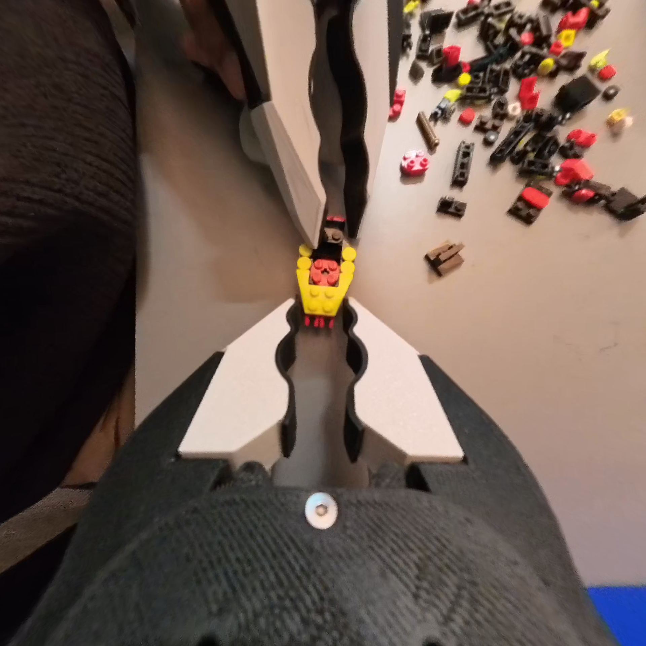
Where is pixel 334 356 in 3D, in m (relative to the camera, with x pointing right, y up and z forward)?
(0.007, -0.019, 0.154)

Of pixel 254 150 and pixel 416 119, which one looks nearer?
pixel 254 150

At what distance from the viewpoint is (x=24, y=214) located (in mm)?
108

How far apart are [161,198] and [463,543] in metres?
0.213

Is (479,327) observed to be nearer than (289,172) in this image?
No

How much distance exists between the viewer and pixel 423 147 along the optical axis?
0.175 m

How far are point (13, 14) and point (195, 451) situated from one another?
0.203 m

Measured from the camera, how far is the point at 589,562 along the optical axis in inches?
5.33

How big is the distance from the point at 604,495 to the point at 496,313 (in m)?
0.106

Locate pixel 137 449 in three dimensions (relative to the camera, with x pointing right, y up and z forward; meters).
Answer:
(-0.044, -0.030, 0.064)

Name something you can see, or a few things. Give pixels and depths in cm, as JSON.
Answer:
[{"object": "small lego model", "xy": [323, 279], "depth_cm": 15.2}]

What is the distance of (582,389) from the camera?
14.9 centimetres

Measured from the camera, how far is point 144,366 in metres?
0.155

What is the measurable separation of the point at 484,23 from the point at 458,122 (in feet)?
0.238

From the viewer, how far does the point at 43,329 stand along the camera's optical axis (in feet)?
0.440

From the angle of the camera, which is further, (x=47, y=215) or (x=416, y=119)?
(x=416, y=119)

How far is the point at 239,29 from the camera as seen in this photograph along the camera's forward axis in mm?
90

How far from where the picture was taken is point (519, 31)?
182 millimetres
